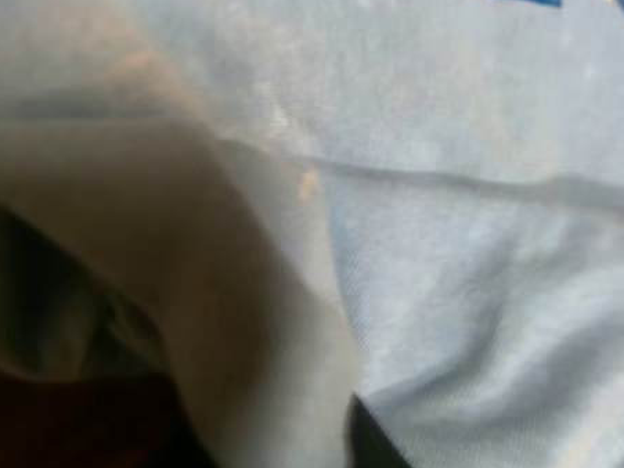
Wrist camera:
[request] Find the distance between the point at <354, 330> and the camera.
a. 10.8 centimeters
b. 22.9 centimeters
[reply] a. 10.8 centimeters
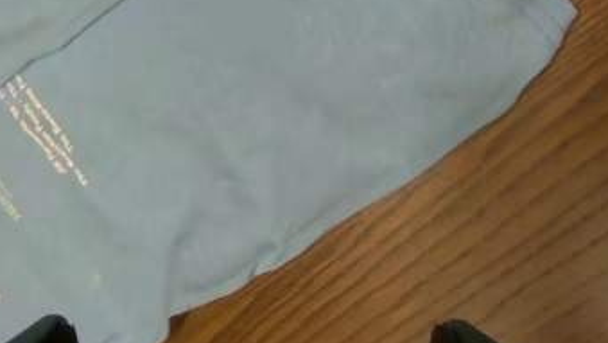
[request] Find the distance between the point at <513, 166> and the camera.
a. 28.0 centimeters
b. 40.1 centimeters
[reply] a. 28.0 centimeters
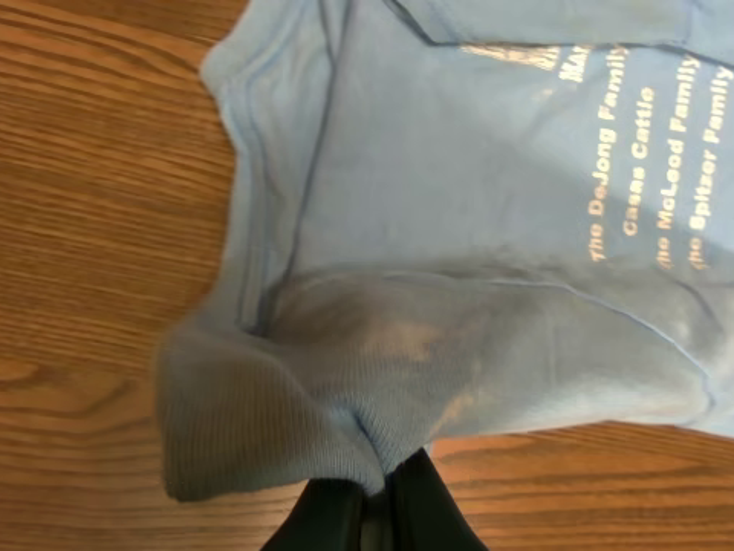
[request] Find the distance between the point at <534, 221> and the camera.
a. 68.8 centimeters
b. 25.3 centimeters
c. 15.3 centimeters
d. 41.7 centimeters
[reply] b. 25.3 centimeters
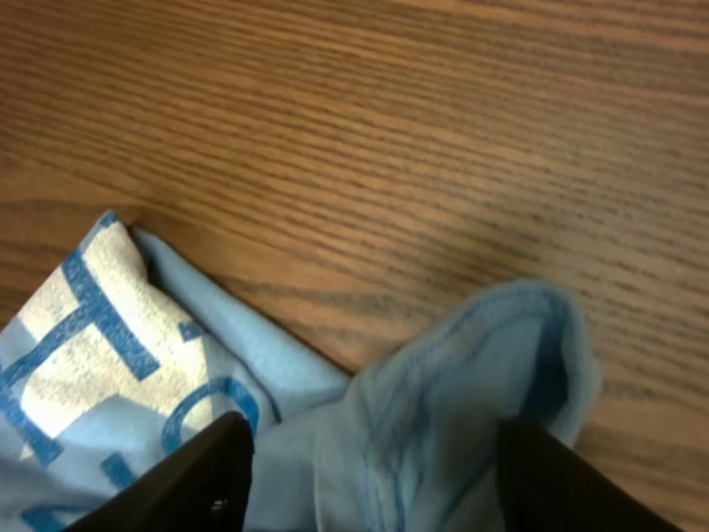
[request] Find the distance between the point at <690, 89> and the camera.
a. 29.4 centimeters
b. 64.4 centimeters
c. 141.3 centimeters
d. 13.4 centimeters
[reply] d. 13.4 centimeters
